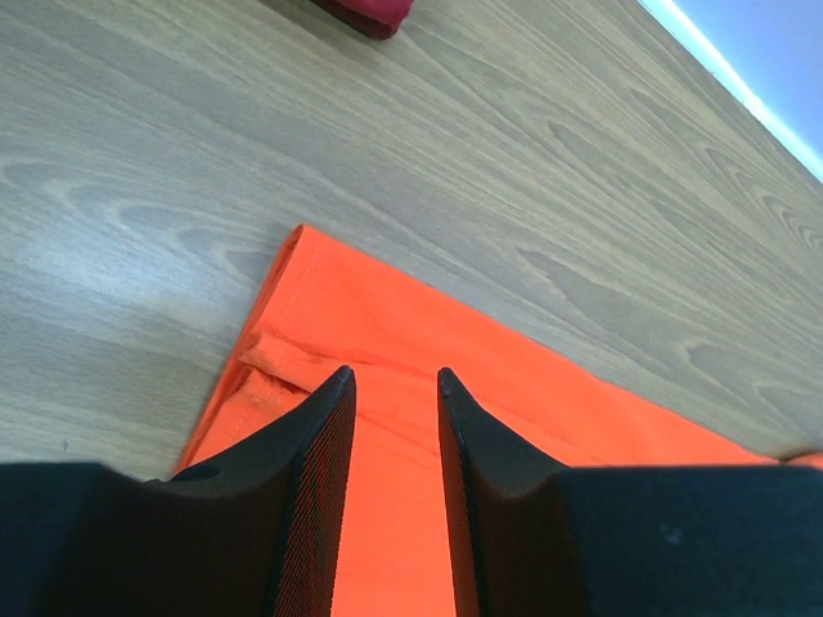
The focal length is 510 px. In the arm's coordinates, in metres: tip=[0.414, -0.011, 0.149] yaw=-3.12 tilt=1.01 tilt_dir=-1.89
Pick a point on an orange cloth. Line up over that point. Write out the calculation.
Orange cloth: at (332, 307)
Spot straight below the gripper: (294, 362)
Offset right in the picture ≈ 0.023 m
Offset up in the picture ≈ 0.029 m
Picture right, in the arm's axes = (cos(yaw), sin(yaw)) = (cos(-3.12), sin(-3.12)) = (-1.000, -0.022)
Picture up, in the arm's axes = (-sin(yaw), cos(yaw)) = (0.022, -1.000)
Move = offset right × picture right + offset up × picture up = 0.023 × (-1.000, -0.022) + 0.029 × (0.022, -1.000) = (-0.022, -0.030) m
Goal = tip + move = (0.414, -0.011) + (-0.022, -0.030) = (0.392, -0.041) m
Length of the move = √((-0.022)² + (-0.030)²) = 0.037 m
Lined up already (within 0.02 m)? 0.037 ≥ 0.02, so no
